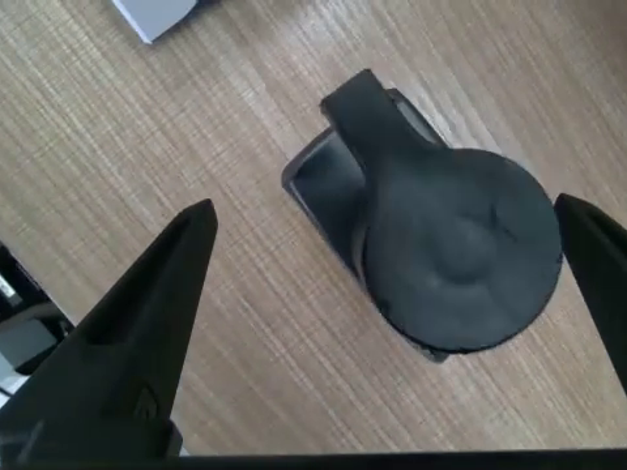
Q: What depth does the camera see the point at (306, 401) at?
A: About 19.9 cm.
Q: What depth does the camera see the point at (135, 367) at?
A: About 7.6 cm.
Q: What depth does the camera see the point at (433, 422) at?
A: About 20.0 cm.
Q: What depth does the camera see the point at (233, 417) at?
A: About 20.0 cm.
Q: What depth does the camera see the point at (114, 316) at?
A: About 8.4 cm.
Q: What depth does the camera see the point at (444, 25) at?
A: About 18.5 cm.
